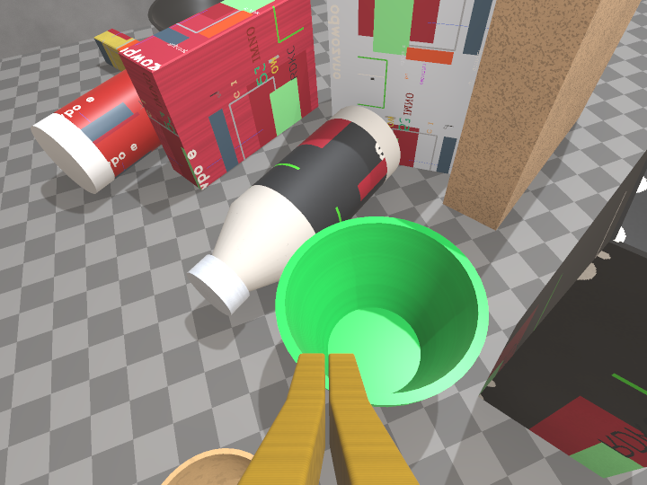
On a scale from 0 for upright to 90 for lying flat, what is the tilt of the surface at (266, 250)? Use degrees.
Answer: 40°
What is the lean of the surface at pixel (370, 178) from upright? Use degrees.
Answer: 17°
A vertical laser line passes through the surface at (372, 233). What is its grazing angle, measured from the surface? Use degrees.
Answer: 12°
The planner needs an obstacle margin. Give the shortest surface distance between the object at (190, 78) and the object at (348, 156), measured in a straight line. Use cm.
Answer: 5 cm
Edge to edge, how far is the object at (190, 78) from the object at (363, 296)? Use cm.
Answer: 12 cm
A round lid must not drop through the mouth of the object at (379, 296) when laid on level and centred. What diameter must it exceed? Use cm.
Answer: 7 cm
